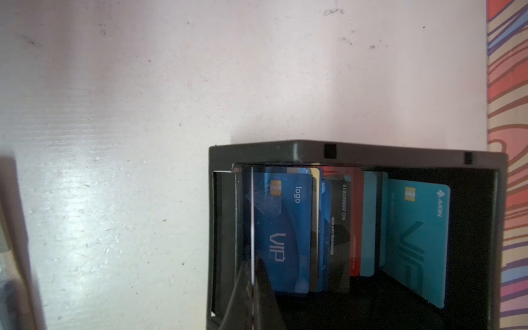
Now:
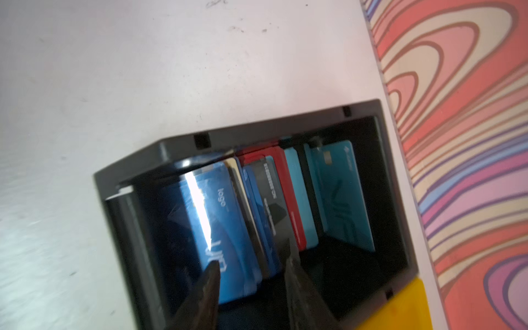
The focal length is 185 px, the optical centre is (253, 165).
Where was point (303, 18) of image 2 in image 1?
[416, 40]
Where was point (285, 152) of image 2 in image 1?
[365, 175]
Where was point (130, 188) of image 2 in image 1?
[240, 169]
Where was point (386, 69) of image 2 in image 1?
[494, 114]
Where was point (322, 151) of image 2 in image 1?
[404, 186]
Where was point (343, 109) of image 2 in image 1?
[465, 155]
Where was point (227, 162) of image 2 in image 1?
[311, 170]
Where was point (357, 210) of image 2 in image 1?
[431, 259]
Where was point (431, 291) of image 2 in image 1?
out of view
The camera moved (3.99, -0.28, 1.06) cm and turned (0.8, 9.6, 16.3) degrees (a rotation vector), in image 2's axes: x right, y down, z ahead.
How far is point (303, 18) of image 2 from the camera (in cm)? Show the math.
Same point in image 1: (416, 40)
Lens distortion: small, but non-square pixels can throw off triangulation
Depth ≈ 20.9 cm
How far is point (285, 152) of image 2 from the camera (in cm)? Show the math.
Same point in image 1: (365, 175)
Lens distortion: small
With the camera's turn undone = (365, 175) rotated by (-0.8, -9.6, -16.3) degrees = (325, 152)
Shift in x = 325 - 285 = 40 px
Pixels from centre = 325 - 253 = 72 px
Depth = (focal length * move right - pixels from centre * move ahead) / shift = (185 * 3.99 - 72 * 1.06) / 40 = (738.15 - 76.32) / 40 = 661.83 / 40 = 16.5 cm
